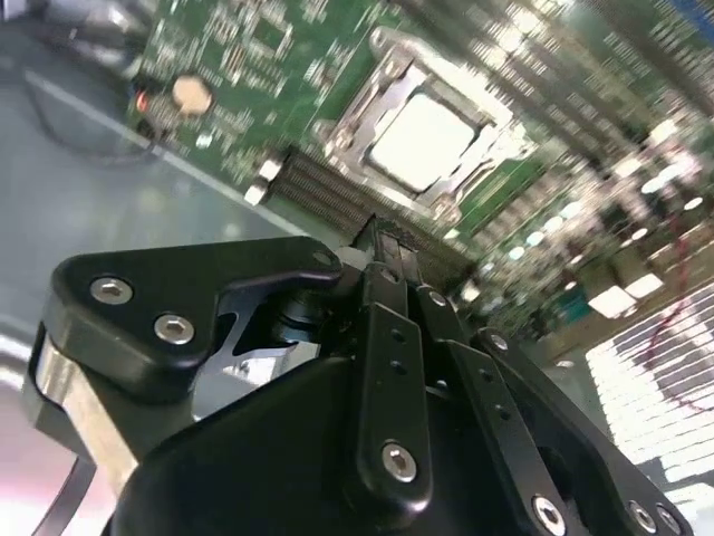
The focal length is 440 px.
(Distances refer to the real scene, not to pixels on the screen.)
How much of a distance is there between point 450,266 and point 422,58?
0.14 meters

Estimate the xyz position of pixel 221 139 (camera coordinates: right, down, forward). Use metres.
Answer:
(-0.078, -0.073, 0.256)

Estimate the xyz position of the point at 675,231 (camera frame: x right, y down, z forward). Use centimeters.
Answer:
(18.2, -1.9, 24.8)

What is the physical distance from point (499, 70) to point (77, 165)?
0.21m

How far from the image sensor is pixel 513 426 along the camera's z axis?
0.08 meters

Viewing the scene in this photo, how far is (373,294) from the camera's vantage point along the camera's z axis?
0.11 metres

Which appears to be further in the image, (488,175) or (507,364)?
(488,175)

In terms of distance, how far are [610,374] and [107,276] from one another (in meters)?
0.28

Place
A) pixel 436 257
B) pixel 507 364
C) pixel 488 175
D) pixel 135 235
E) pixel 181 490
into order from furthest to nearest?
pixel 436 257 > pixel 488 175 > pixel 135 235 > pixel 507 364 > pixel 181 490

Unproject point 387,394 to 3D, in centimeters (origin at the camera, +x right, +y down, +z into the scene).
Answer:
(0.6, 2.2, 7.6)

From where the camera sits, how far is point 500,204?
0.26 metres

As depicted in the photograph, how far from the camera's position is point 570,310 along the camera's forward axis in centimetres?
30.2

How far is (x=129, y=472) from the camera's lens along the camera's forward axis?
6.3 cm

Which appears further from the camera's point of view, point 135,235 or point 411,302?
point 135,235

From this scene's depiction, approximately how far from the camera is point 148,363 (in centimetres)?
6.7

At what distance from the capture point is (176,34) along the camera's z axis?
221 millimetres

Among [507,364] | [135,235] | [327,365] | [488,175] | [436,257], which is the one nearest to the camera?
[327,365]

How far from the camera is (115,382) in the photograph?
70mm

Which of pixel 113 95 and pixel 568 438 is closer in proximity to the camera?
pixel 568 438

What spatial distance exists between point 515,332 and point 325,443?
0.29 m

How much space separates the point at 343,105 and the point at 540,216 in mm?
133

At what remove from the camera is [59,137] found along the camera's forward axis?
0.22 meters
